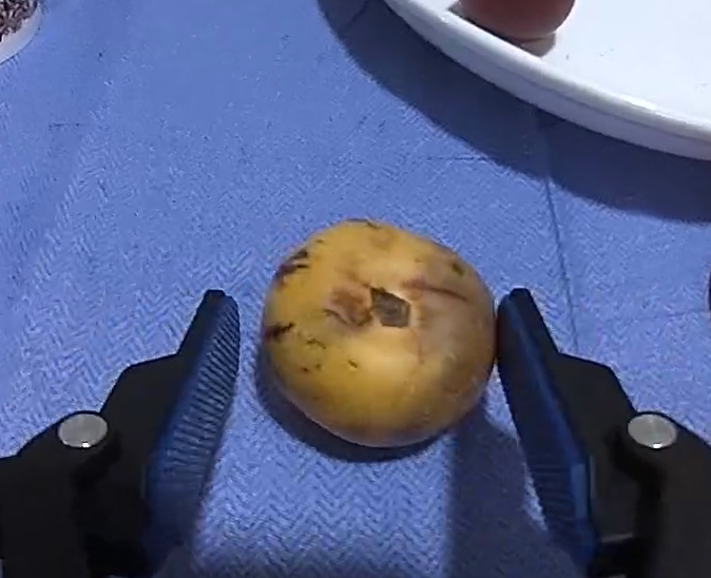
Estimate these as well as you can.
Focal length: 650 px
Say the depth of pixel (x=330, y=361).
11.2 centimeters
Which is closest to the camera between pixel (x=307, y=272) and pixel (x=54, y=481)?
pixel (x=54, y=481)
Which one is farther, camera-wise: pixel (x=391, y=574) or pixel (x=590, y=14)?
pixel (x=590, y=14)
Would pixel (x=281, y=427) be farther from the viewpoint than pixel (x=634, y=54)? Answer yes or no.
no
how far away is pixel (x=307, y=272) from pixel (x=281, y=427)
3.8 centimeters
